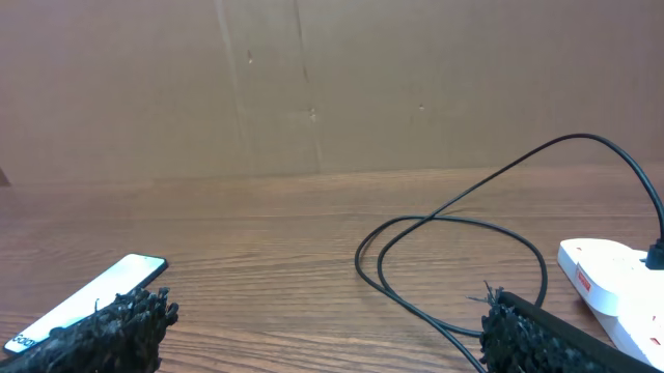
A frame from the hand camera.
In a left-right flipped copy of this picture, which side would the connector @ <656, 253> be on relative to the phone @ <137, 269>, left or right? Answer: left
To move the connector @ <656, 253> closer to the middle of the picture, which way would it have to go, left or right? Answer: left
